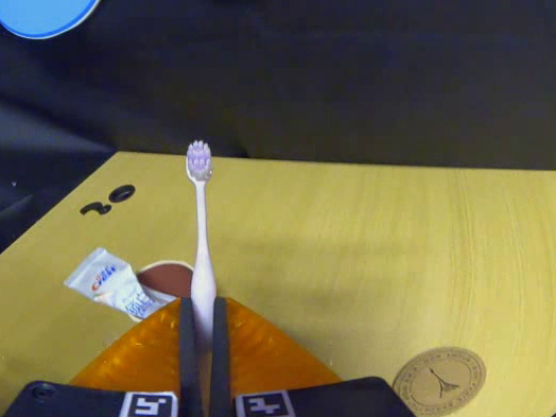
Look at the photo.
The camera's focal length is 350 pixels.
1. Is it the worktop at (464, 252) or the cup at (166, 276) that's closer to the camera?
the cup
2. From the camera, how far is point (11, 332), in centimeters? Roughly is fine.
34 cm
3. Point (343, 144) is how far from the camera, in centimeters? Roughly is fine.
49 cm
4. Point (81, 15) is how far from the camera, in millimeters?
342 mm
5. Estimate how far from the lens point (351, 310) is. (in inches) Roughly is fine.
13 in
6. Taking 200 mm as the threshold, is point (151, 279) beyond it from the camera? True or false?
true
